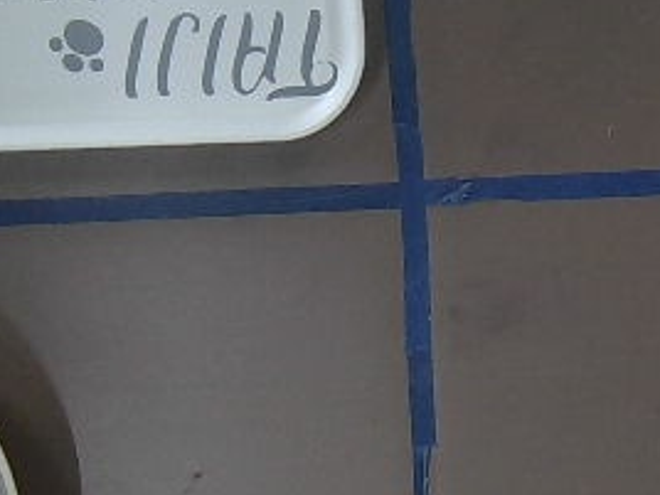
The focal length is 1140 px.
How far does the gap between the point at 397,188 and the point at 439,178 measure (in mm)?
17

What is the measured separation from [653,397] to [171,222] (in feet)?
0.668

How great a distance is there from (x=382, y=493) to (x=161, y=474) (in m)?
0.091

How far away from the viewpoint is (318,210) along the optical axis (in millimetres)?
456

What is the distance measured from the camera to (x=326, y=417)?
0.464 m

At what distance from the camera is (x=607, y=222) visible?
440 millimetres

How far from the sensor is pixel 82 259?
18.61 inches

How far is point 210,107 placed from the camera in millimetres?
456

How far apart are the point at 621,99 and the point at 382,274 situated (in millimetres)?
115

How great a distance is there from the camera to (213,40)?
17.87 inches

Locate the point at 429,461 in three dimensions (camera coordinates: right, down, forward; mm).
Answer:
(40, 87, 460)

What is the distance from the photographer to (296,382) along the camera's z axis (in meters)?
0.464

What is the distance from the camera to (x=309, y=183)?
0.456 metres

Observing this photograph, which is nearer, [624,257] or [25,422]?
[624,257]

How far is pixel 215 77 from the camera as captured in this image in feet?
1.493

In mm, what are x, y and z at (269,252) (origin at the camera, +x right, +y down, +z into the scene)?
(-23, 2, 461)

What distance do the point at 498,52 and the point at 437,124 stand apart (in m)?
0.036

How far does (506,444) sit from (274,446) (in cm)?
9.4

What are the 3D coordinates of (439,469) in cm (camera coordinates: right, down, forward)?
(4.4, 9.0, 45.9)

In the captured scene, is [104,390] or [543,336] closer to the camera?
[543,336]
